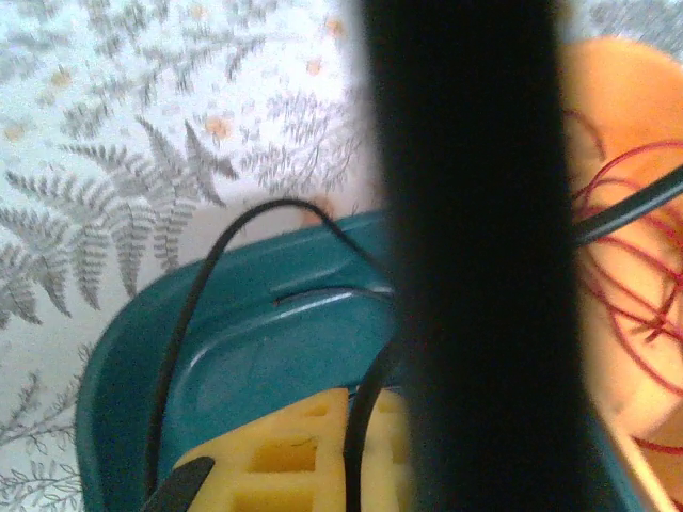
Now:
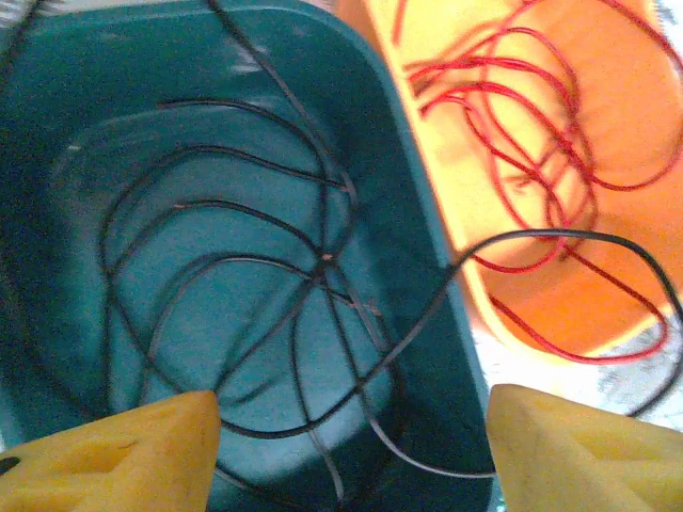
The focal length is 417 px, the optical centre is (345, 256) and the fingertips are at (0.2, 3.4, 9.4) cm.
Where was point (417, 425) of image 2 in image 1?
out of view
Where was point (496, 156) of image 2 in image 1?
[615, 311]
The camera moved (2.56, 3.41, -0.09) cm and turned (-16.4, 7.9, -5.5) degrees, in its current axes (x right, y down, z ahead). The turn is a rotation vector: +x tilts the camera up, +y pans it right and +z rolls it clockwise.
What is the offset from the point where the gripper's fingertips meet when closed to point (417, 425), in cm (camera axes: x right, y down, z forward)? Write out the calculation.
Same point in image 1: out of view, so can't triangulate
Depth ≈ 21.8 cm
Right of the camera = (x - centre x) * depth / focal length = (417 - 345) * 21.8 / 417 = 3.8 cm
Down from the camera = (y - centre y) * depth / focal length = (425 - 256) * 21.8 / 417 = 8.8 cm
Offset = (right, down, depth) - fingertips = (3.8, 8.8, 21.8) - (0.2, 3.4, 9.4) = (3.6, 5.4, 12.4) cm
Would closing now pinch that exact spot? no
